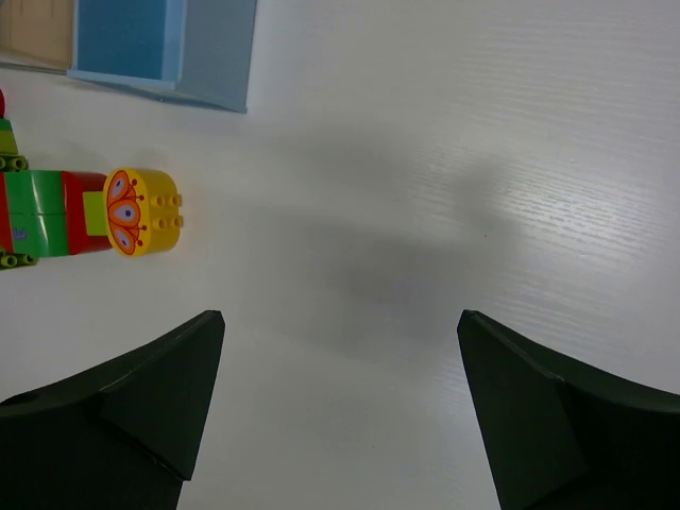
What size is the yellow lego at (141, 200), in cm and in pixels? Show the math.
Physical span ~ 5.9 cm
Edges: (140, 169), (145, 254)
Apparent span = sqrt((145 - 140)**2 + (254 - 169)**2) = 85 px
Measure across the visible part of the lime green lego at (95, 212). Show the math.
Physical span ~ 3.1 cm
Edges: (93, 192), (98, 235)
Apparent span = sqrt((98 - 93)**2 + (235 - 192)**2) = 43 px
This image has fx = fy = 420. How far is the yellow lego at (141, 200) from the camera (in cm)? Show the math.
Distance = focal length * physical span / apparent span = 420 * 5.9 / 85 = 29.2 cm
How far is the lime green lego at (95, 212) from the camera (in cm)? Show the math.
Distance = focal length * physical span / apparent span = 420 * 3.1 / 43 = 30.3 cm
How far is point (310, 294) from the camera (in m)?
0.294
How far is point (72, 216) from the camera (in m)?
0.306
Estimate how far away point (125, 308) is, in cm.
34.4
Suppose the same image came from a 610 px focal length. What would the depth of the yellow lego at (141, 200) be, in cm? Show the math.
Distance = focal length * physical span / apparent span = 610 * 5.9 / 85 = 42.3 cm
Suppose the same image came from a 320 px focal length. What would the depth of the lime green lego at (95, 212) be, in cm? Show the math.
Distance = focal length * physical span / apparent span = 320 * 3.1 / 43 = 23.1 cm
